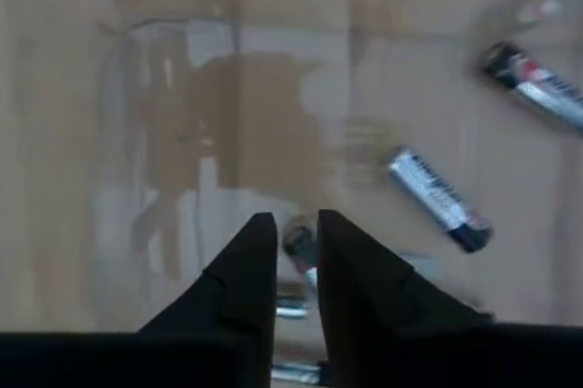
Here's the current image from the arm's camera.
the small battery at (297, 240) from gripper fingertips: 85mm
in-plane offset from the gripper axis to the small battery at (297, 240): 12mm right, 46mm down
